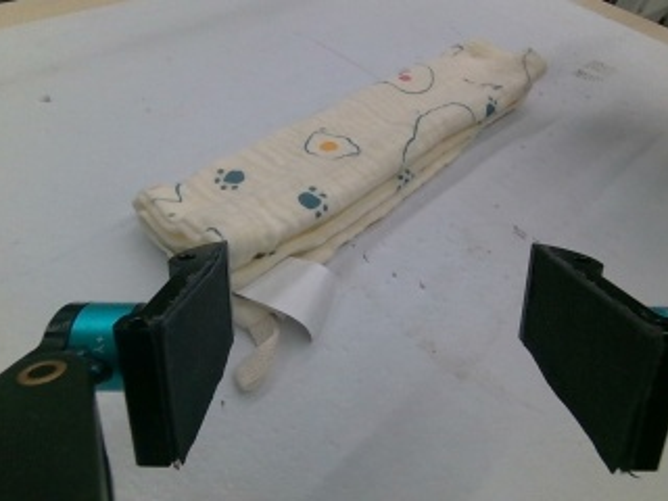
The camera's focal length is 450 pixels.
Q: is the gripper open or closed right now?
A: the gripper is open, with a wide gap between its two jaws.
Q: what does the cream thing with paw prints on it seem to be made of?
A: it seems to be made of soft, slightly crinkled fabric, maybe cotton.
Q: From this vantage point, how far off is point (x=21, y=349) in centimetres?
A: 17.2 cm.
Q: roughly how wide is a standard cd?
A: a standard cd is about 12 centimetres across.
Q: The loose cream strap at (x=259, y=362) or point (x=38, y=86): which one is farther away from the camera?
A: Point (x=38, y=86).
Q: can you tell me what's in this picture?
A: a folded cream cloth with paw prints and little doodles lies on a white surface, with two black gripper jaws in the foreground.
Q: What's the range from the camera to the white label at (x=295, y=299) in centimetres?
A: 18.9 cm.
